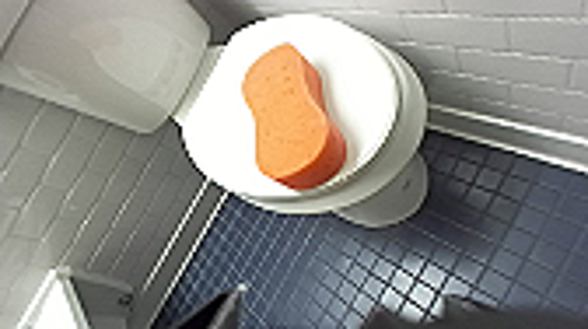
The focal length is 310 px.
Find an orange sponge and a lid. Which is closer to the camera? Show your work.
Orange sponge: pixel (302, 148), depth ≈ 39.1 cm
Lid: pixel (358, 89), depth ≈ 45.2 cm
Compare the depths: 39.1 < 45.2
Closer: orange sponge
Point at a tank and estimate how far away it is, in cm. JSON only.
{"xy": [103, 54], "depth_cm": 64.2}
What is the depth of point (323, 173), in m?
0.404
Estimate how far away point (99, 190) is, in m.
0.914
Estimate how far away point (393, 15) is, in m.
0.532
